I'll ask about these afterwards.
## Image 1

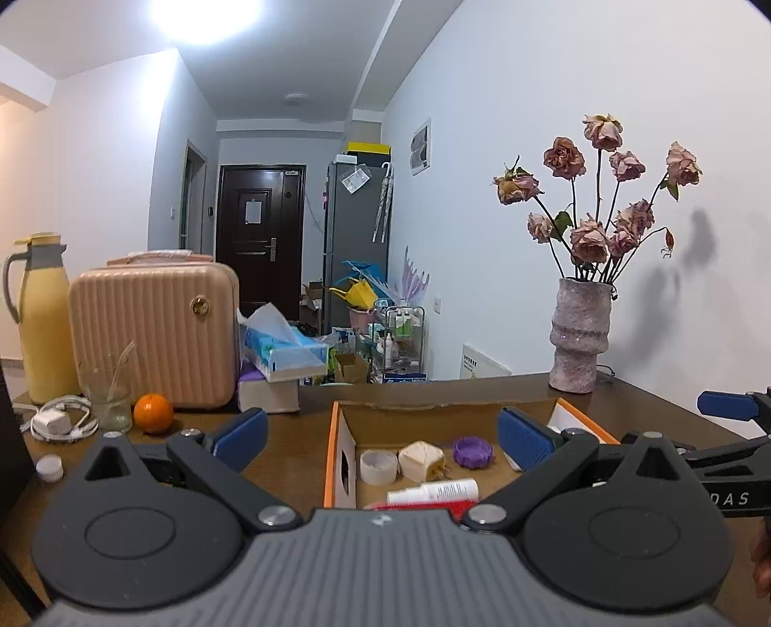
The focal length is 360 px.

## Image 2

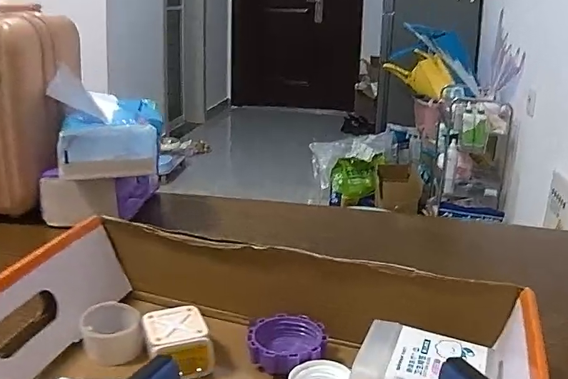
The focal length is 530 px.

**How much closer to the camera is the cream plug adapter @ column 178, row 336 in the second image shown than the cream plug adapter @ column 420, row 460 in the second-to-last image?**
6.5 cm

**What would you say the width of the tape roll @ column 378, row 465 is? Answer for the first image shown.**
4.6 cm

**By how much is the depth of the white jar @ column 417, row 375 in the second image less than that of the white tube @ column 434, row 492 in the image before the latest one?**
5.7 cm

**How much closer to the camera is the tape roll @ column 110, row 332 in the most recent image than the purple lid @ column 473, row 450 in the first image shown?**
7.7 cm

